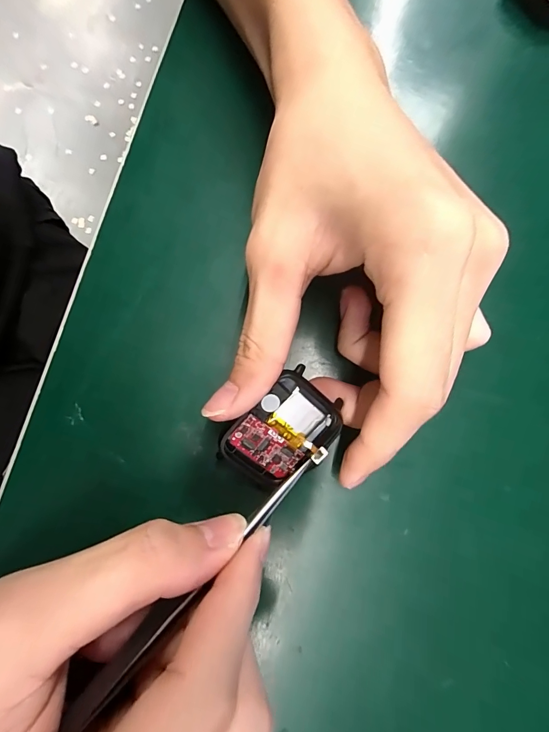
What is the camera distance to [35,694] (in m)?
0.087

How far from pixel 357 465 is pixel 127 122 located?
136.0 cm

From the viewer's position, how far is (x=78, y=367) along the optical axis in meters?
0.163

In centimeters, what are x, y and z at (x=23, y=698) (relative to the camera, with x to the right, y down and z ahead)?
(-6.0, 8.0, 8.5)

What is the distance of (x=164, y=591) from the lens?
10.4cm

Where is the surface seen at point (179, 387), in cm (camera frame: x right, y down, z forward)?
(-4.3, 1.0, 16.1)

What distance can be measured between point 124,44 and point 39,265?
1.277 metres

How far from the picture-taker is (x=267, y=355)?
126 mm

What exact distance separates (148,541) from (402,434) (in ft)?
0.274

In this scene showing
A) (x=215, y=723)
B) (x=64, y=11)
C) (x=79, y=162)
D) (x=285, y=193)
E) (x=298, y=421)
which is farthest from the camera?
(x=64, y=11)

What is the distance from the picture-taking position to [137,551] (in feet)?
0.334

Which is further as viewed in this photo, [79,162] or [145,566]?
[79,162]

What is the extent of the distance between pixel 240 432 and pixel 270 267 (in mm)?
63

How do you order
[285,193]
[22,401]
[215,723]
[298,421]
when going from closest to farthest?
[215,723] → [285,193] → [298,421] → [22,401]

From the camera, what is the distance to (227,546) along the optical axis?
0.381 feet

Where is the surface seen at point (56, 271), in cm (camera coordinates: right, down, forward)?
(-20.1, -8.7, 32.7)

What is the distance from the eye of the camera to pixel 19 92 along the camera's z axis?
1110 millimetres

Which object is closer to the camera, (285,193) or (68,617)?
(68,617)

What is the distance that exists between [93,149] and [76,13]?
560 millimetres

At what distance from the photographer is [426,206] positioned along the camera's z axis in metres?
0.094

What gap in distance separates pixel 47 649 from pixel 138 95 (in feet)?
4.702

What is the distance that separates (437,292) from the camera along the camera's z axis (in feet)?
0.321

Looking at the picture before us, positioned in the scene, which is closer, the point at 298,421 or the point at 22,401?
the point at 298,421
